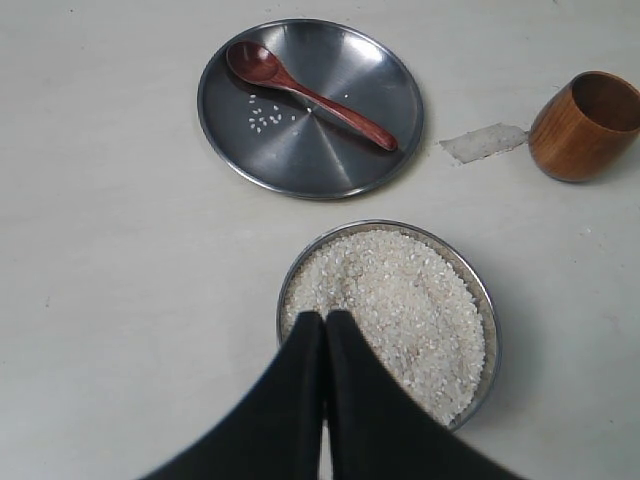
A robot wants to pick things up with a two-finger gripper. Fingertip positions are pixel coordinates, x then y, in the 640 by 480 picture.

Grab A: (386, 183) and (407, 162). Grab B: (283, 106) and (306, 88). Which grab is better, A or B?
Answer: B

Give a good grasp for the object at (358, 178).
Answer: [[288, 118], [321, 86]]

